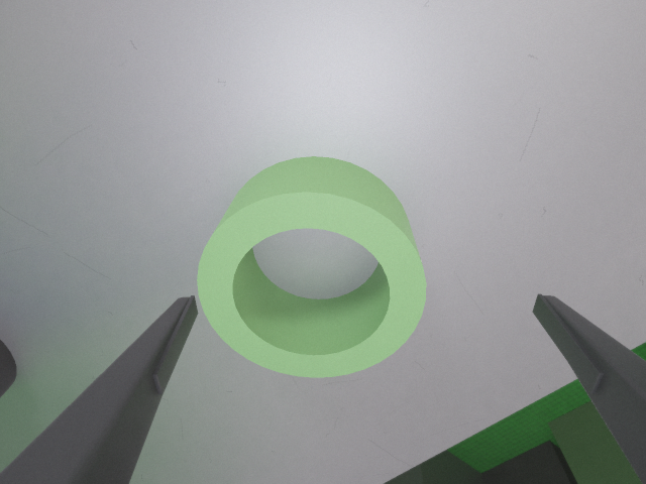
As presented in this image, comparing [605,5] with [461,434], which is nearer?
[605,5]

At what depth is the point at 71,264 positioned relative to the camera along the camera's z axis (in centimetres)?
25.0

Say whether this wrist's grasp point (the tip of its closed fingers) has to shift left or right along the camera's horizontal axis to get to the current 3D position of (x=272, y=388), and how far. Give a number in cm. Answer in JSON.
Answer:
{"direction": "left", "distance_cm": 5.1}

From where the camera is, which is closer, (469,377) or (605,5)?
(605,5)

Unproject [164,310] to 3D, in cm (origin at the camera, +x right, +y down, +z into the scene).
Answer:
(-10.5, 4.5, 26.5)

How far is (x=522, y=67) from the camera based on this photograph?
0.601 feet

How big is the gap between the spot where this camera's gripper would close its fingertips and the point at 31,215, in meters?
0.215

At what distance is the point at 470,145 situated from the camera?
202mm

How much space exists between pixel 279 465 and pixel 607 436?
1361mm

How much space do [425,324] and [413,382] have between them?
0.055 meters

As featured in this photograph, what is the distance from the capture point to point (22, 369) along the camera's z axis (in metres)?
0.300

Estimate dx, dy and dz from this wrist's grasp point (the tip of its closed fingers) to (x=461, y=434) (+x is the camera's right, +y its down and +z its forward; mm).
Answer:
(95, 131, 187)

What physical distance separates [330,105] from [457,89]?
60 millimetres

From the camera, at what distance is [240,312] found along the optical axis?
203mm

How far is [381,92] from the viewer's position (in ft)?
0.628

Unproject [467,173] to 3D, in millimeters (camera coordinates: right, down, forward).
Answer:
(76, -36, 209)

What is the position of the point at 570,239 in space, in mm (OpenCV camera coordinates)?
(139, -1, 225)

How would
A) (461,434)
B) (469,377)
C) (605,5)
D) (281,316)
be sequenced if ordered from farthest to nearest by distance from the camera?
(461,434)
(469,377)
(281,316)
(605,5)

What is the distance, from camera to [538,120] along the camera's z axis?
0.194 m

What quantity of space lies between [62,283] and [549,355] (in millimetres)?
323

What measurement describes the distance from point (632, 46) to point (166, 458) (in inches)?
16.61

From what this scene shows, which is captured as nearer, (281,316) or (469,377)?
(281,316)

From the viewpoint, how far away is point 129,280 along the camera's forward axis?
0.254 metres

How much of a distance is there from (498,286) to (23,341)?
0.324m

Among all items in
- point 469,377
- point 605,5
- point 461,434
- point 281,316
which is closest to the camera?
point 605,5

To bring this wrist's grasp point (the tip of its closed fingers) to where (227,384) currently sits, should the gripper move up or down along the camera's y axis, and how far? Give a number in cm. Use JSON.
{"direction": "down", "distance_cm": 8.6}

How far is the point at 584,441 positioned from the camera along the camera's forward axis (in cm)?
129.2
